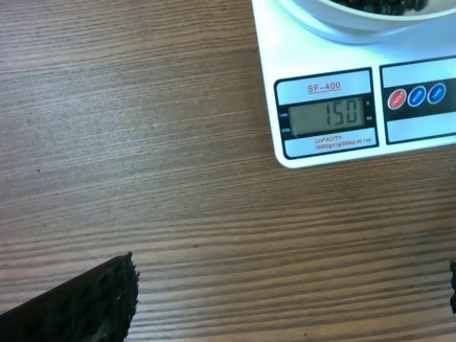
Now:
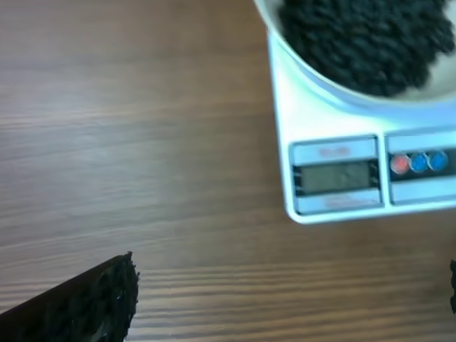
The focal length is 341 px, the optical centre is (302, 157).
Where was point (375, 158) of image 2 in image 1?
[370, 93]
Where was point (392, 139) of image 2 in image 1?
[387, 71]
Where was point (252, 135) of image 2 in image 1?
[233, 74]
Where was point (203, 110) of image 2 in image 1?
[177, 48]
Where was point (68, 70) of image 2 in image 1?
[17, 8]
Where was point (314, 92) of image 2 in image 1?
[299, 21]
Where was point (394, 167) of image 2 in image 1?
[390, 103]
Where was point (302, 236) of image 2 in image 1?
[293, 181]
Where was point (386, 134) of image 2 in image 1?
[381, 66]
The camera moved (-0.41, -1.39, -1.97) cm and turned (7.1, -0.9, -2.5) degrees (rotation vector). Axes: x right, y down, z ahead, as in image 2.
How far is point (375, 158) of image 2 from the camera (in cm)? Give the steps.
In image 1: (370, 93)
Lens distortion: small
Without the rotation = (370, 93) rotated by (-7.1, 0.9, 2.5) degrees = (376, 139)
Disparity in y = 139 - 158 = -19 px
Pixels from centre = 139 - 157 = -18 px
Depth = (focal length * move down - pixels from centre * move ahead) / disparity = (341 * (-1.39) - (-18) * (-1.97)) / (-19) = (-473.99 - 35.46) / (-19) = -509.45 / (-19) = 26.8 cm
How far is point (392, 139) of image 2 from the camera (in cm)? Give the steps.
In image 1: (387, 71)
Lens distortion: small
Without the rotation = (387, 71) rotated by (-7.1, 0.9, 2.5) degrees = (393, 118)
Disparity in y = 118 - 139 = -21 px
Pixels from centre = 118 - 157 = -39 px
Depth = (focal length * move down - pixels from centre * move ahead) / disparity = (341 * (-1.39) - (-39) * (-1.97)) / (-21) = (-473.99 - 76.83) / (-21) = -550.82 / (-21) = 26.2 cm
